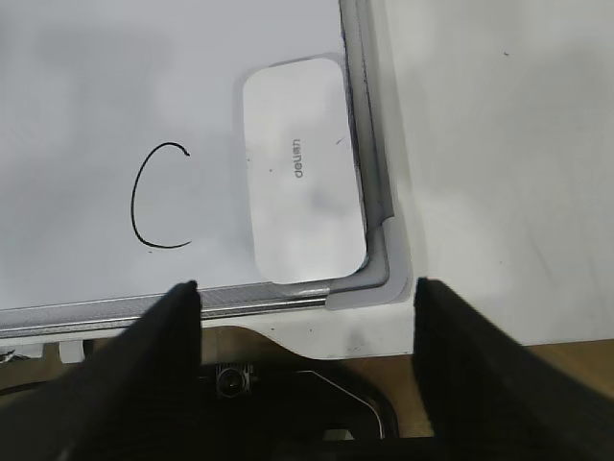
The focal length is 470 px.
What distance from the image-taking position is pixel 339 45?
30.2 cm

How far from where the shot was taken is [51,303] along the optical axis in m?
0.301

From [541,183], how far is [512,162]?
20 millimetres

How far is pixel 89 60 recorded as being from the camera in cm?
33.9

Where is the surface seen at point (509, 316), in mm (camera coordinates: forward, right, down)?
(259, 110, 57)

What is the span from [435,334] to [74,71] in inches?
13.04

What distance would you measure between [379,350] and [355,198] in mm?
89

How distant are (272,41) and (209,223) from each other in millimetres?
127

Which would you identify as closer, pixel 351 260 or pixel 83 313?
pixel 351 260

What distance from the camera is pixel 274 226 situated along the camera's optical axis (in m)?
0.254

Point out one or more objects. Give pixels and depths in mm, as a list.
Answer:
- white eraser (302, 168): 256 mm

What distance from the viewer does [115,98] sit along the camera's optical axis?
327 mm

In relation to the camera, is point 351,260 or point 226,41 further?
point 226,41

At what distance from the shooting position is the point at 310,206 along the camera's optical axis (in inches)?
9.92

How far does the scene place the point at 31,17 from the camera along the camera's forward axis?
0.360m

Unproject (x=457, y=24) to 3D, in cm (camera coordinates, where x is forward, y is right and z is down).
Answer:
(30.0, 9.4, -11.9)

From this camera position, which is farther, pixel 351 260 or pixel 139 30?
pixel 139 30

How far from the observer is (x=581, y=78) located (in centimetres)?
27.8
